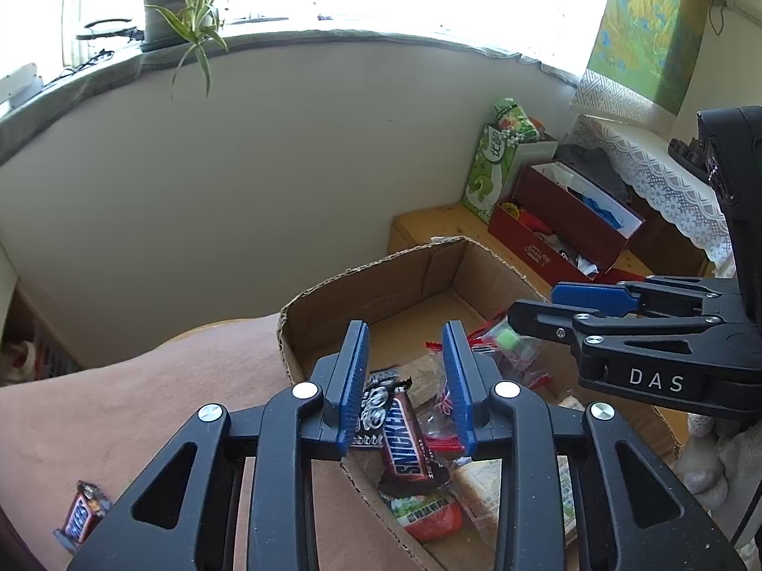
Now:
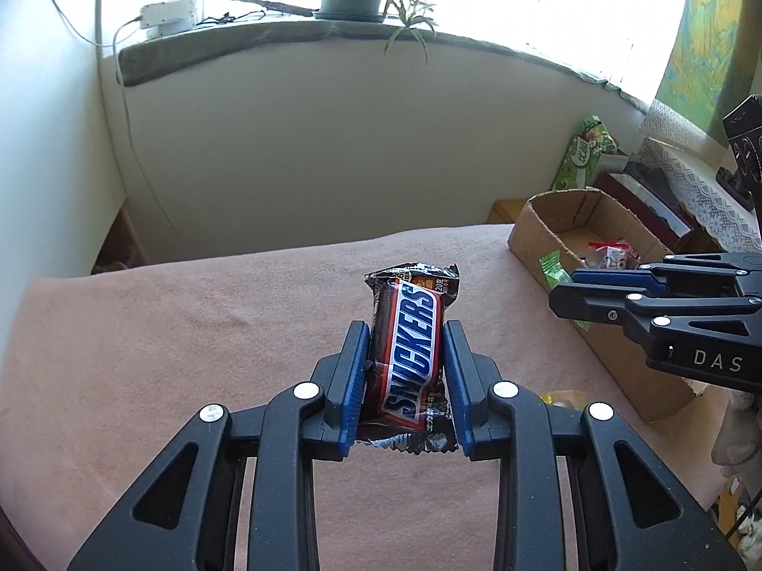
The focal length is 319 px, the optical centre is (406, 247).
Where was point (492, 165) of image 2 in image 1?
[378, 178]
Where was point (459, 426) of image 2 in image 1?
on the gripper
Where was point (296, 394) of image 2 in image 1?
on the gripper
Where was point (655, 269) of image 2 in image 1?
moved
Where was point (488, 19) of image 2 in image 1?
[391, 5]
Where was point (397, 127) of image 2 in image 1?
[244, 158]
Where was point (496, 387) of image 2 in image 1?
on the gripper
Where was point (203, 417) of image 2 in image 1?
on the gripper
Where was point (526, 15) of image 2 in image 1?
out of view
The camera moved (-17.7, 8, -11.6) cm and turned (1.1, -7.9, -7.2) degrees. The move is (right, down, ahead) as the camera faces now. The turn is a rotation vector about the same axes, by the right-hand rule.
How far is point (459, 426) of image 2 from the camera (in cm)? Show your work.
In image 1: it moves with the camera, so can't triangulate
Depth ≈ 7.5 cm
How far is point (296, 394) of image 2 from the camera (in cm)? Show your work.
In image 1: it moves with the camera, so can't triangulate
Depth ≈ 7.5 cm
